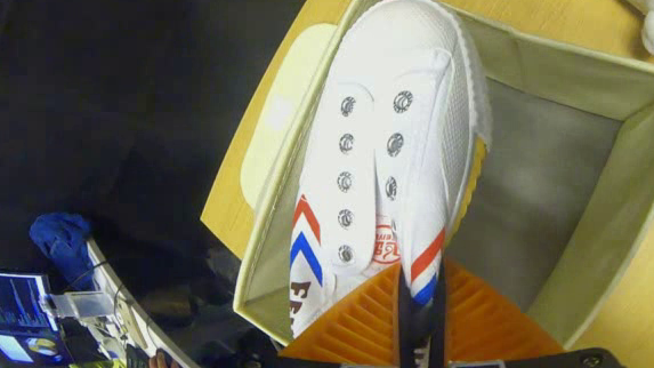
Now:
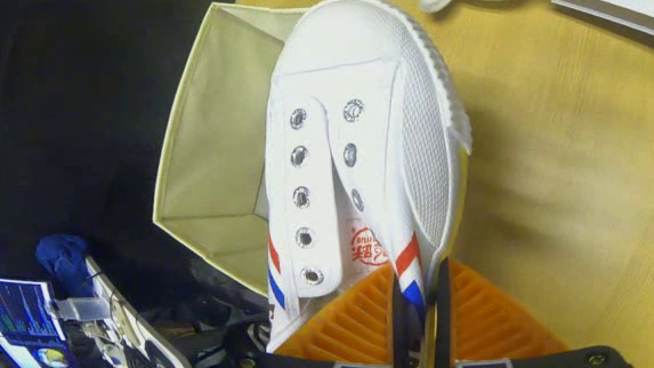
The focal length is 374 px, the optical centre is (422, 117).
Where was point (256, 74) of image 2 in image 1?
hidden
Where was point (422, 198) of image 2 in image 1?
moved
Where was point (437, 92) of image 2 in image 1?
moved
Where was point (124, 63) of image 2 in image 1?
[159, 21]
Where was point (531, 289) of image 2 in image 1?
out of view
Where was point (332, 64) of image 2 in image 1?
moved
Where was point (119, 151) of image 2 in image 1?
[140, 125]
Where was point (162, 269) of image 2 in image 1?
[172, 250]
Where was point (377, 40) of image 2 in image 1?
moved
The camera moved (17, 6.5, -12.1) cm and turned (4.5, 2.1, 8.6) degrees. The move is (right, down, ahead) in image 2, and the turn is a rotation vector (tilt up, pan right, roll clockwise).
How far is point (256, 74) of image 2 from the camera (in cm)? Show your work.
Same point in image 1: hidden, so can't triangulate
Estimated depth ≈ 42.6 cm
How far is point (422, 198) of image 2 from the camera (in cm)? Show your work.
Same point in image 1: it moved, so can't triangulate
Estimated depth ≈ 12.4 cm
